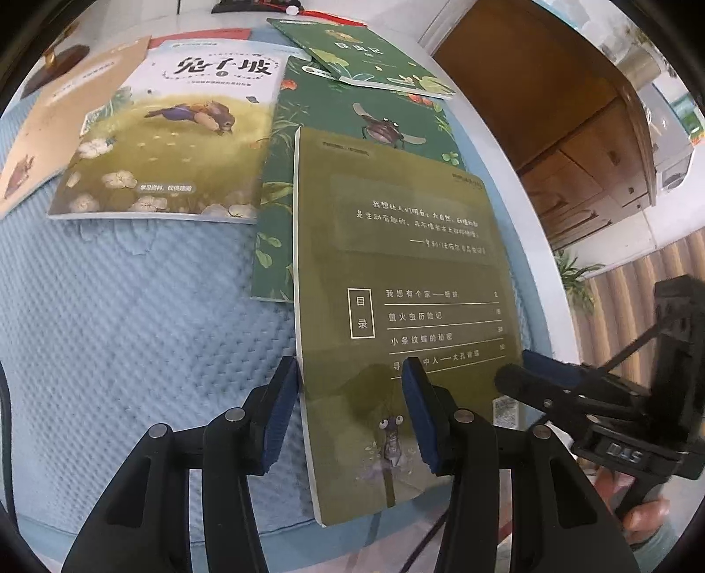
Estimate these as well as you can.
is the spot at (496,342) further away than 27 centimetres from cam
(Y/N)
N.
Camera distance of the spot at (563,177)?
33 centimetres.
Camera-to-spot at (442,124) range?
22 centimetres.
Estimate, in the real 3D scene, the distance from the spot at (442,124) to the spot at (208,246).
24 centimetres.
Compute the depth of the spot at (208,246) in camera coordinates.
12 centimetres.
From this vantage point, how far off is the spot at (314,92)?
17 centimetres.
